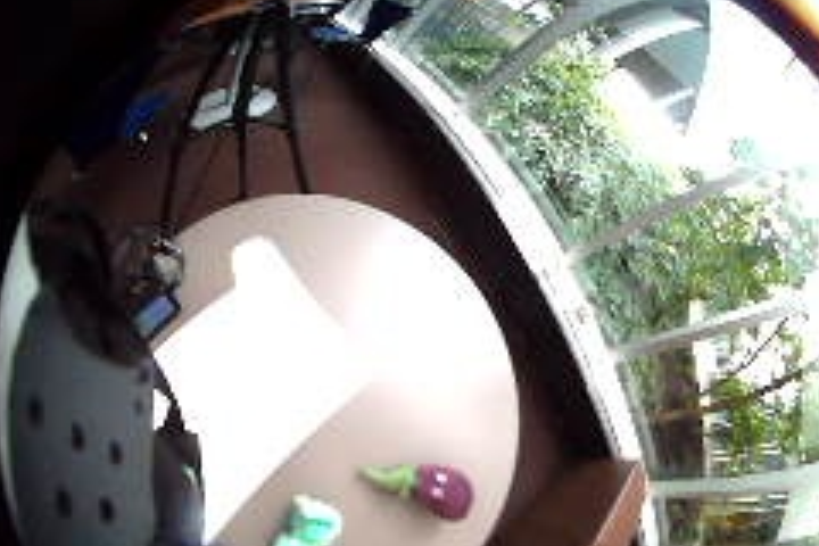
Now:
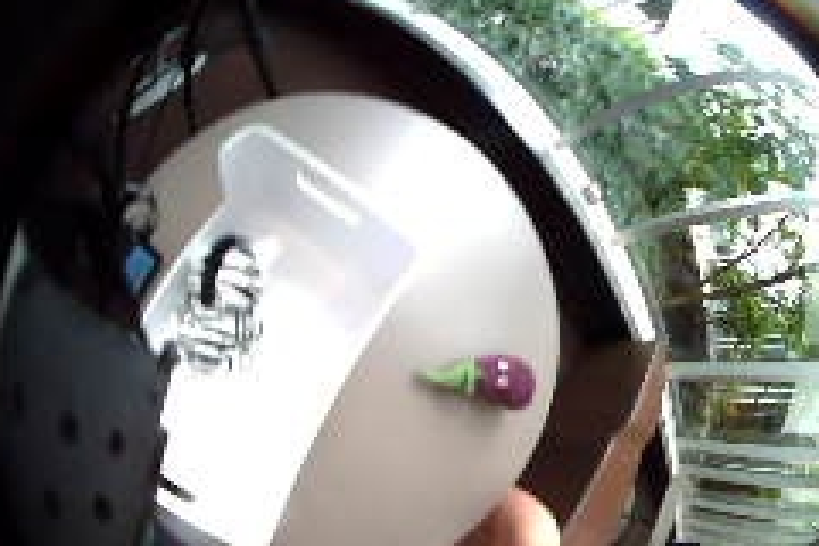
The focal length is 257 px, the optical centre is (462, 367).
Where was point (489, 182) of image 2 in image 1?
[467, 302]
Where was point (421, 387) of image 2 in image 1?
[360, 482]
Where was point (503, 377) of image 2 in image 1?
[439, 488]
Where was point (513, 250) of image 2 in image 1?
[478, 364]
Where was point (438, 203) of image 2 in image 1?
[413, 317]
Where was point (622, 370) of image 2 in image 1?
[597, 487]
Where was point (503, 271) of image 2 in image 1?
[464, 386]
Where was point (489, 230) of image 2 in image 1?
[457, 347]
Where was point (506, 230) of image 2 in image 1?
[475, 344]
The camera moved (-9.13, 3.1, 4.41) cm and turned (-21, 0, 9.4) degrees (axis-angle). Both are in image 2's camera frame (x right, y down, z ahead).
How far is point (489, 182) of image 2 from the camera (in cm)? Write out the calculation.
Same point in image 1: (467, 302)
Lens distortion: too large to triangulate
Estimated depth ≈ 48.8 cm
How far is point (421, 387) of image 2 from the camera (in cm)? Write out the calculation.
Same point in image 1: (360, 482)
Lens distortion: too large to triangulate
Estimated depth ≈ 42.1 cm
